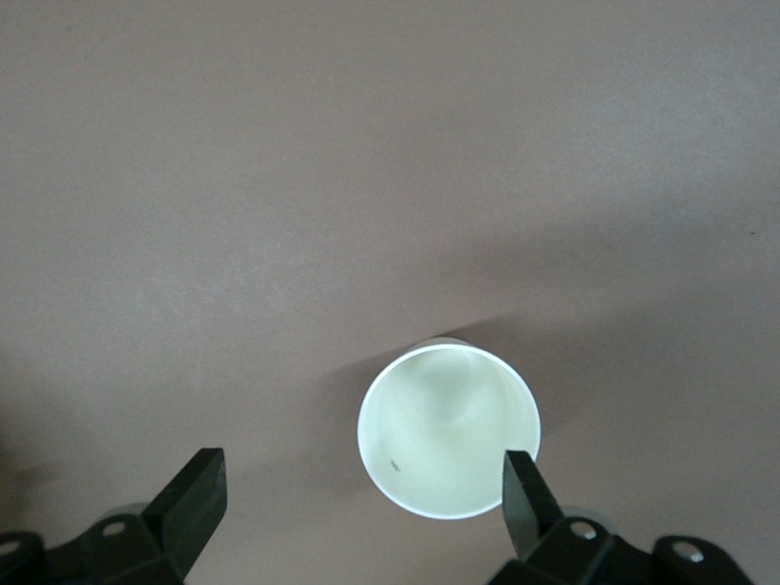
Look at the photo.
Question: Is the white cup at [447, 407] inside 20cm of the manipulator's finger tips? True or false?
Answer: true

